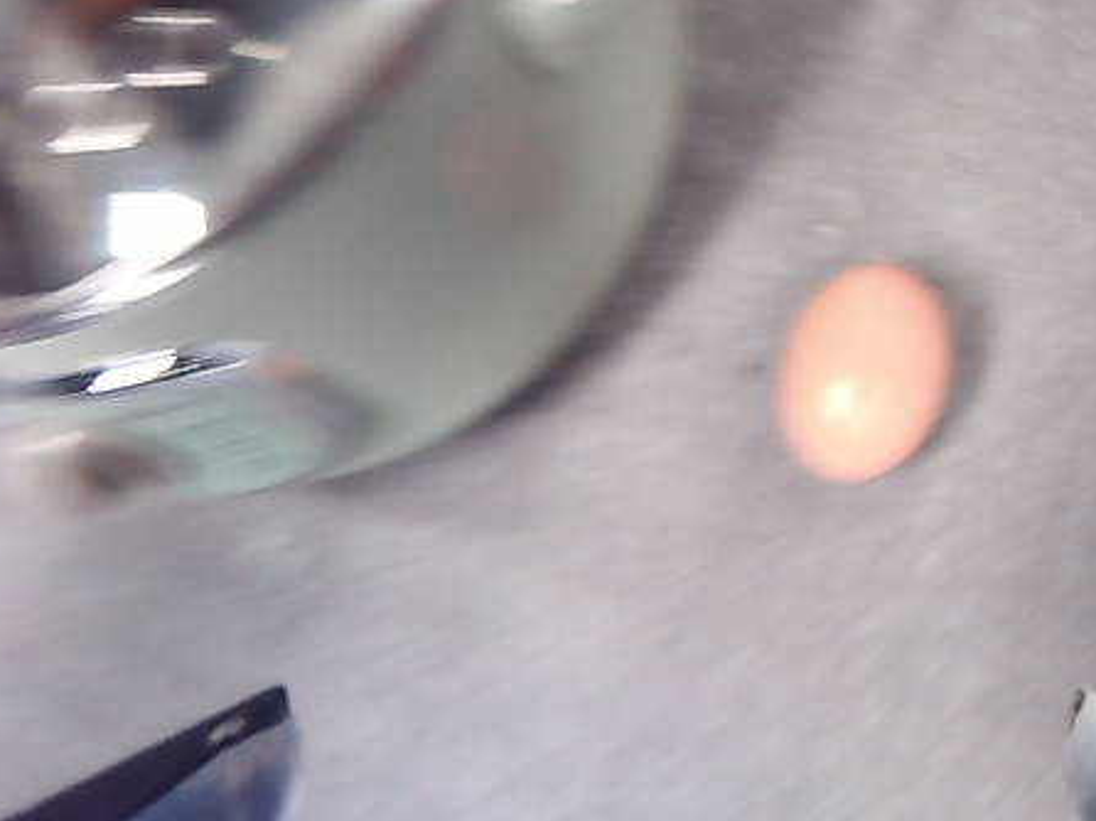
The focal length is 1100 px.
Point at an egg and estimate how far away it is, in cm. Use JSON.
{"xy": [868, 357], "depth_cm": 28.9}
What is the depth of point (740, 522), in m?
0.325
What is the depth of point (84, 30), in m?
0.365
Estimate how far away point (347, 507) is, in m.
0.363
